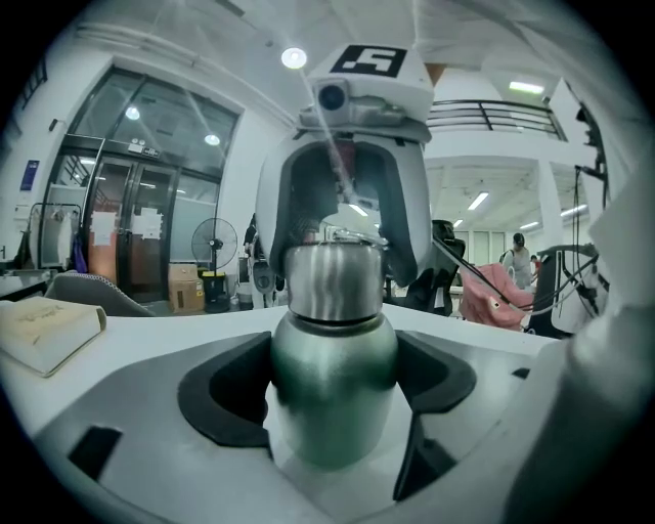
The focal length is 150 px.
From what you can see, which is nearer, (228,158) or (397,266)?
(397,266)

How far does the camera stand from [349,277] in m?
0.066

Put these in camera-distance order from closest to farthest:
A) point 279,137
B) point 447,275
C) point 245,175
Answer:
point 447,275, point 245,175, point 279,137

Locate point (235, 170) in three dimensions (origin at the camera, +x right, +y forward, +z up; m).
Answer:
(-1.976, 2.648, 1.889)

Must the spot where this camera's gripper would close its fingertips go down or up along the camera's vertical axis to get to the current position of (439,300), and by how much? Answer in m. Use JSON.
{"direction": "down", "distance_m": 0.239}

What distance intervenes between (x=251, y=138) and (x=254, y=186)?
1.204m

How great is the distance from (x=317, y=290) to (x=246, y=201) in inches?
142.44

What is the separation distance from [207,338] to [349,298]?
0.850ft

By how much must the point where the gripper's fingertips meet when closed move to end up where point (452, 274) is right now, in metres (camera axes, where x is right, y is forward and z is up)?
(0.941, 0.910, -0.055)

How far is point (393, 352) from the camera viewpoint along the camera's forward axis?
74mm

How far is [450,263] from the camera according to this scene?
1.005 metres

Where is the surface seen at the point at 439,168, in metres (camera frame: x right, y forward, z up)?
(1.827, 2.053, 1.562)

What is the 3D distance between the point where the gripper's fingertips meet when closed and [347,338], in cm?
4.7

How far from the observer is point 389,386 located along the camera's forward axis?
0.229 feet

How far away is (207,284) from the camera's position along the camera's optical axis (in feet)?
7.197

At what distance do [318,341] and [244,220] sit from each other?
11.480ft

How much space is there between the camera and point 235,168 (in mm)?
2639

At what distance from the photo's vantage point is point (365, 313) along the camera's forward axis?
70 millimetres

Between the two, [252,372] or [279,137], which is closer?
[252,372]

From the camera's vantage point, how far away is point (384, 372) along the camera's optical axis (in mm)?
68

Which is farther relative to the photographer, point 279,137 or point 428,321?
point 279,137

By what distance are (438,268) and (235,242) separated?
2869 millimetres

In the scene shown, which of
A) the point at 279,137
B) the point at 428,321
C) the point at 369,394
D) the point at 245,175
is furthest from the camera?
the point at 279,137

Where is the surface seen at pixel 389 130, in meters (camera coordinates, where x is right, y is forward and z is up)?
(0.037, 0.078, 0.084)

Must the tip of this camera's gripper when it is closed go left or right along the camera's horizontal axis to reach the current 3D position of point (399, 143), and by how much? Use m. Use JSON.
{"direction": "right", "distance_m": 0.036}

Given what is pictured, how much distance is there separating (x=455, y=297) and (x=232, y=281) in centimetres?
383.6

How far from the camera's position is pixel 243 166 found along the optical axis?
9.034ft
